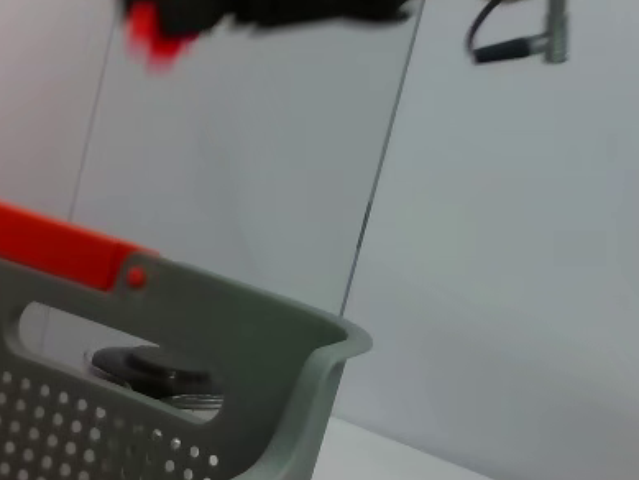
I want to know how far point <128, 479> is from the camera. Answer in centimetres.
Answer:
That's 44.2 cm.
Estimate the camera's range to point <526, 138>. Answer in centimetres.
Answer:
85.9 cm from the camera.
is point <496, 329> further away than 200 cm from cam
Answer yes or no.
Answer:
no
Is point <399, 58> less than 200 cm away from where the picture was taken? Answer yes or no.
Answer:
yes
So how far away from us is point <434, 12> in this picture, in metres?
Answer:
Maybe 0.880 m.
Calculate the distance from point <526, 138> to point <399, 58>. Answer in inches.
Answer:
Just about 5.3 in.
